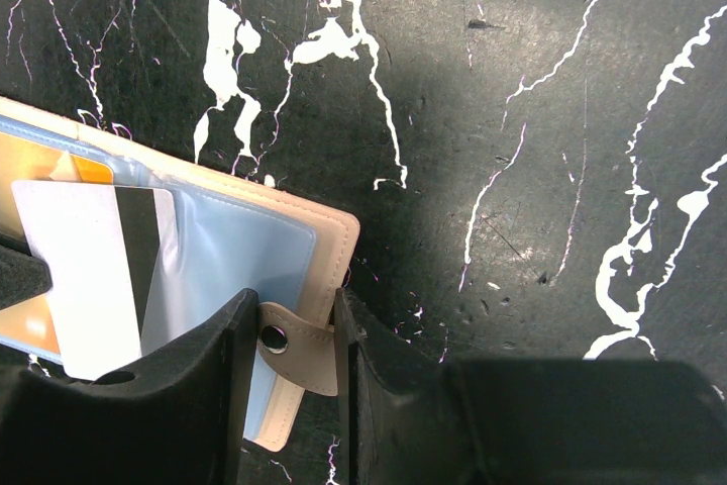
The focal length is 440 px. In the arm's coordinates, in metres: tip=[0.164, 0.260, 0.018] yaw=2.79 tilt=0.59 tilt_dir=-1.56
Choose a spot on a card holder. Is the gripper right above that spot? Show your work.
Card holder: at (296, 232)
Going straight down, the gripper lands at: (294, 298)
Gap right in the picture ≈ 0.001 m
Gap up in the picture ≈ 0.023 m
Picture right, in the arm's axes = (cos(yaw), sin(yaw)) = (cos(2.79), sin(2.79)) = (-0.939, 0.344)
Picture up, in the arm's axes = (-sin(yaw), cos(yaw)) = (-0.344, -0.939)
Move = gap right · picture right + gap up · picture up = 0.001 · (-0.939, 0.344) + 0.023 · (-0.344, -0.939) = (-0.009, -0.021) m
Goal = tip + move = (0.164, 0.260) + (-0.009, -0.021) = (0.155, 0.239) m
Distance to move = √((-0.009)² + (-0.021)²) = 0.023 m
Lined up (within 0.02 m)? 0.023 ≥ 0.02, so no
